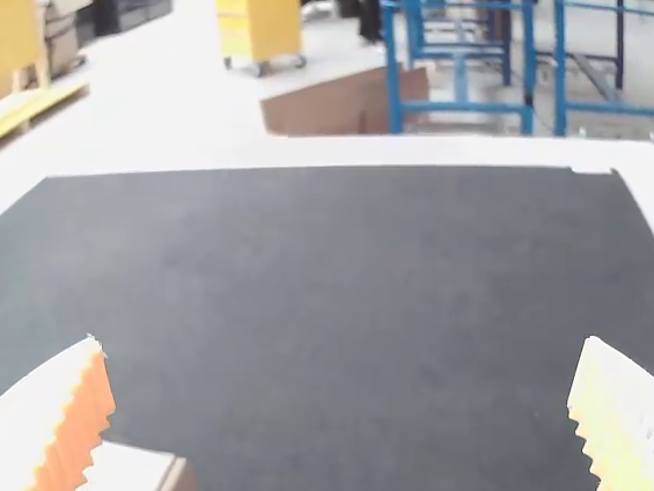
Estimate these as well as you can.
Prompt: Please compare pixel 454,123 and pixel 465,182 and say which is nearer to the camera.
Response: pixel 465,182

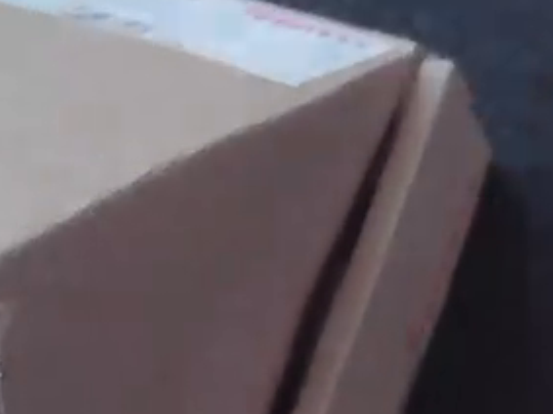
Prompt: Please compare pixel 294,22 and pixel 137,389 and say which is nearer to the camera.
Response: pixel 137,389

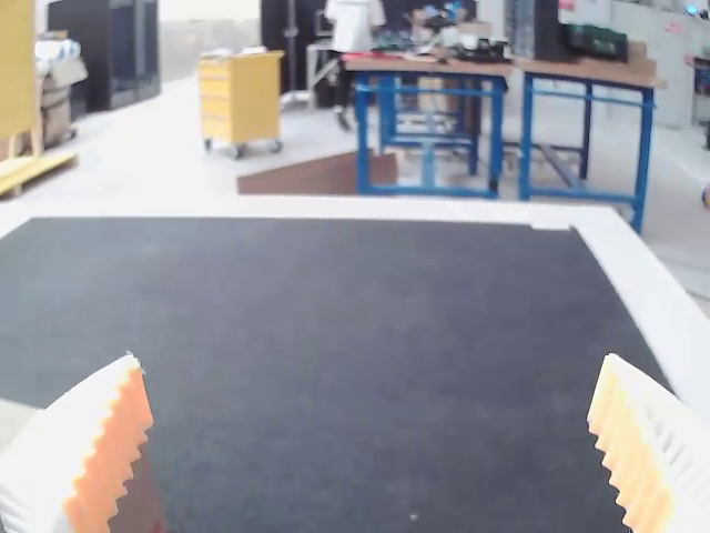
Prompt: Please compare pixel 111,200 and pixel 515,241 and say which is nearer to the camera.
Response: pixel 515,241

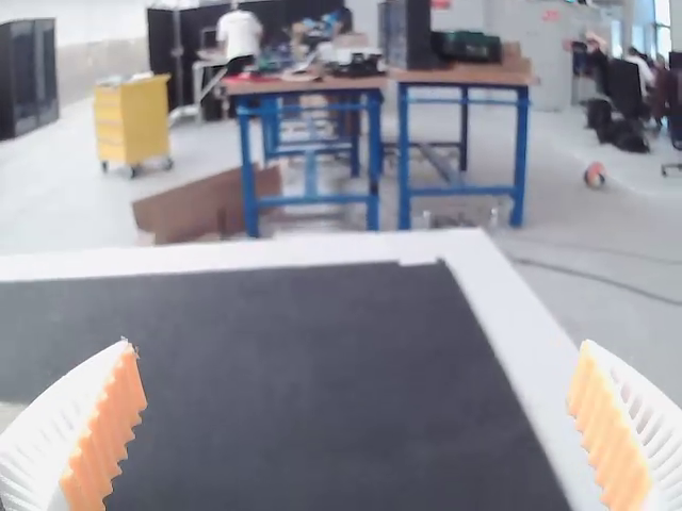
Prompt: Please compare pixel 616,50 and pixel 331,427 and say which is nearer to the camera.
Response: pixel 331,427

